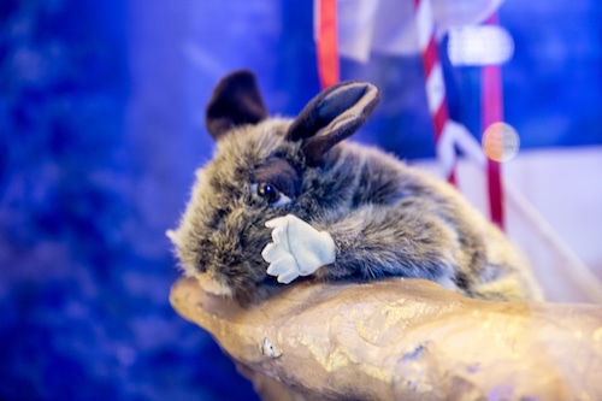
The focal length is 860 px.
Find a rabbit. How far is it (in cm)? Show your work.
Pixel: (330, 207)
Edge pixels: (196, 171), (525, 261)
Apparent size = sqrt((525 - 196)^2 + (261 - 171)^2) = 341 px
True size: about 25.0 cm
Depth = focal length * true size / apparent size = 860 * 25.0 / 341 = 63.0 cm
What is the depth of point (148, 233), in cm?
91.0
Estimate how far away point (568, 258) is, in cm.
89.6
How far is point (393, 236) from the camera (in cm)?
60.3
